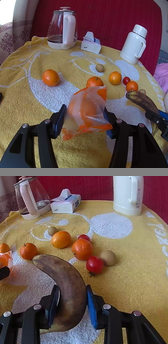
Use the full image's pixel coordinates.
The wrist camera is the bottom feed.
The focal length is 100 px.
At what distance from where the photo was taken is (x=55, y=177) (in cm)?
60.1

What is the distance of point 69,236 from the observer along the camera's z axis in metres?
0.219

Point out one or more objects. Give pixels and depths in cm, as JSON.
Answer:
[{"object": "browned banana", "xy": [67, 286], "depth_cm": 10.1}]

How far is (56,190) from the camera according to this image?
0.671 m

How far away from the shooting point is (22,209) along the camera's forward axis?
0.349 m

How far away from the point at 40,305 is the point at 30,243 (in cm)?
16.9

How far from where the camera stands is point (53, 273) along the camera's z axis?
10.9cm

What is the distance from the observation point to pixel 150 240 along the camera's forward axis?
0.228 metres

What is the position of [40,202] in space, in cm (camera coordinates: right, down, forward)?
(-18.0, -25.3, 36.5)

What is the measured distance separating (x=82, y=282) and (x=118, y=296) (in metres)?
0.073

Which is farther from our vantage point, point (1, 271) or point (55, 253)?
point (55, 253)

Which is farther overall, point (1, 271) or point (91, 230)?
point (91, 230)

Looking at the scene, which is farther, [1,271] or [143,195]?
[143,195]

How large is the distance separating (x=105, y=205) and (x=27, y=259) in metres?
0.381

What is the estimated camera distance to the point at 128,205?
1.025 ft

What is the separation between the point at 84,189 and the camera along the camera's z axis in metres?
0.650

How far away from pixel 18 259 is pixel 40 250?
59 millimetres

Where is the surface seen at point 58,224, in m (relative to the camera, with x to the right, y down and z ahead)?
(-0.074, -0.108, 0.288)
